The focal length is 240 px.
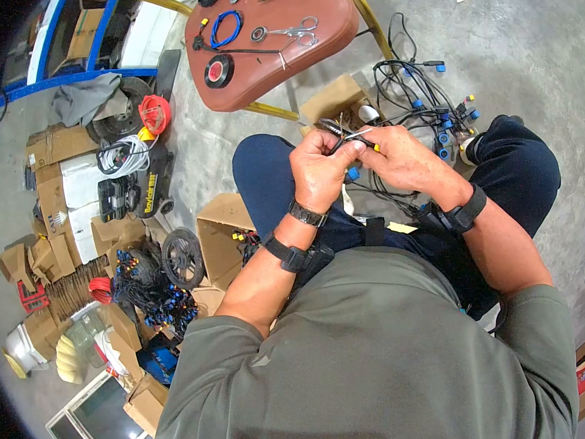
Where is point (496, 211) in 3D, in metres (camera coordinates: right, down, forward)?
(0.252, -0.012, 0.216)

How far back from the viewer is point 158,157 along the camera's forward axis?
1160 millimetres

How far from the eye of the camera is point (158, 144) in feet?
3.746

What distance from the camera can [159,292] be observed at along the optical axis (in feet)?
4.468

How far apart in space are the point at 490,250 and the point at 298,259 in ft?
0.864

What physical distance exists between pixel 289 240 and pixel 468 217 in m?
0.238

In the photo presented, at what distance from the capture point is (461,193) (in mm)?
232

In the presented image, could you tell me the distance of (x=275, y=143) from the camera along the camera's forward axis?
0.414 metres

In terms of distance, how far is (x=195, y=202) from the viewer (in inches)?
51.65

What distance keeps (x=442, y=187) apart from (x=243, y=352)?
31.0 cm

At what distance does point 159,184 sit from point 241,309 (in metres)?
1.269

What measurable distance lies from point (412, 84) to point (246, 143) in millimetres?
576

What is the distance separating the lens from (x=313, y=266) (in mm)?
367

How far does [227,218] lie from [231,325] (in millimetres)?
548

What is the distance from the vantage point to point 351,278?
292 millimetres

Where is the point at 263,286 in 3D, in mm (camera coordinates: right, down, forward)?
(-43, 95, 331)

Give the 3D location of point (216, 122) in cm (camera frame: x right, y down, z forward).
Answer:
(-37.4, -45.7, 103.3)

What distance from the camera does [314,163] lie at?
0.298 m
